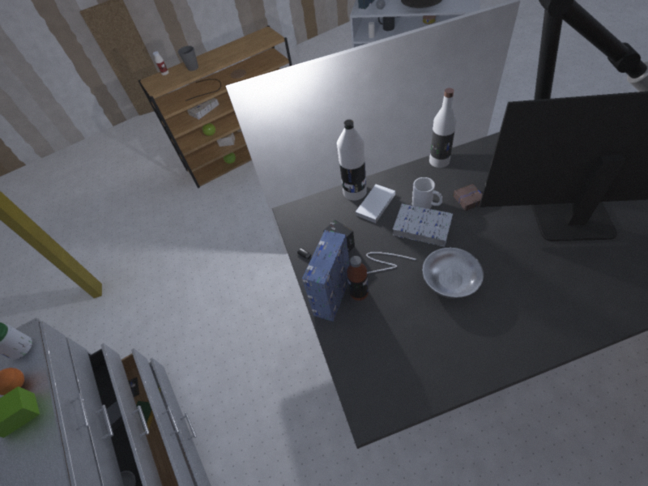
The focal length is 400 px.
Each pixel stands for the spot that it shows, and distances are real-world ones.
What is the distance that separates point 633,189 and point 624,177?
0.07 m

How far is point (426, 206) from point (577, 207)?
44.9 centimetres

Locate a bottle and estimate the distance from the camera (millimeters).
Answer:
(443, 132), 1390 millimeters

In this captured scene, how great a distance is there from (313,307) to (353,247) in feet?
0.92

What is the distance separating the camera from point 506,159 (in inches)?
43.66

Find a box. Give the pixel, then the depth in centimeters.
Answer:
(375,203), 142.3 centimeters

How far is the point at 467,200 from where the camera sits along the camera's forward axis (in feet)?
4.49

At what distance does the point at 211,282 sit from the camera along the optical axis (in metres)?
2.25

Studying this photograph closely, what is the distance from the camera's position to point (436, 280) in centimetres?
122.7

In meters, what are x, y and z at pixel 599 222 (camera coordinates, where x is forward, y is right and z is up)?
(1.274, 0.877, 0.066)

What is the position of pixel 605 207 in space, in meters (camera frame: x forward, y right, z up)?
(1.316, 0.925, 0.116)

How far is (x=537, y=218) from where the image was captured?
1.31 metres

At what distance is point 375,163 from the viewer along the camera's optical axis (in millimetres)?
1990

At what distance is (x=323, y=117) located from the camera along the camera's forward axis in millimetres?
1691

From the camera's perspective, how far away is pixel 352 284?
1157mm

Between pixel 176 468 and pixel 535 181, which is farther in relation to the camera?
pixel 176 468

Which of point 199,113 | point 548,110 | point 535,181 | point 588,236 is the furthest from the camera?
point 199,113

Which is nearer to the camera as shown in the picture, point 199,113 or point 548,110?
point 548,110

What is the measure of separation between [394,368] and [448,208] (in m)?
0.60
